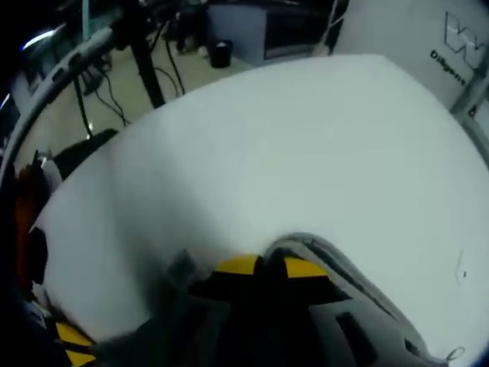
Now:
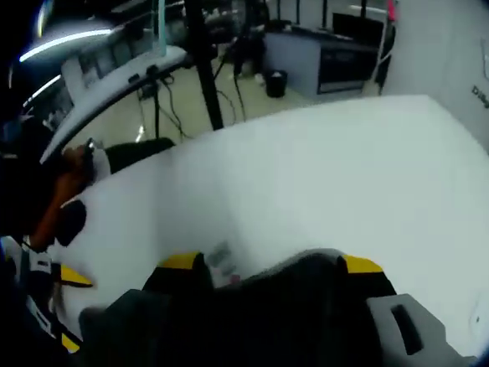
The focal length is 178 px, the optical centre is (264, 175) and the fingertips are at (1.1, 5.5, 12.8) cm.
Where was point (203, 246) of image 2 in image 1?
[163, 251]
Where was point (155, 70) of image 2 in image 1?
[78, 59]
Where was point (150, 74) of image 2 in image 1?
[73, 64]
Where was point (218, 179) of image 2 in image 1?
[161, 166]
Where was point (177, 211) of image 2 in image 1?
[127, 213]
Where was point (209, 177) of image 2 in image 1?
[152, 165]
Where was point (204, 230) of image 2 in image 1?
[160, 228]
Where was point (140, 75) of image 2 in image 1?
[64, 69]
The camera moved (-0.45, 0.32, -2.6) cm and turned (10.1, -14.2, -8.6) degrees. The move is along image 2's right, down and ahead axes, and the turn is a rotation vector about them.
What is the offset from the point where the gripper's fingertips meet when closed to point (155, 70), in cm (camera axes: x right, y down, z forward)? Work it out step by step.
In image 1: (78, 59)
Lens distortion: too large to triangulate
Depth ~ 16.0 cm
Right of the camera ~ -13.5 cm
Down from the camera ~ -12.9 cm
From the fingertips = (right, down, depth) - fingertips = (-13.5, -12.9, 16.0) - (1.1, 5.5, 12.8) = (-14.6, -18.4, 3.2) cm
Between the fingers? no
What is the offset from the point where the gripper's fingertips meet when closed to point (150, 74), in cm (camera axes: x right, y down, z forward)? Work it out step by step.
In image 1: (73, 64)
Lens distortion: too large to triangulate
Depth ~ 15.8 cm
Right of the camera ~ -14.1 cm
Down from the camera ~ -12.5 cm
From the fingertips = (right, down, depth) - fingertips = (-14.1, -12.5, 15.8) - (1.1, 5.5, 12.8) = (-15.2, -18.0, 3.0) cm
Between the fingers? no
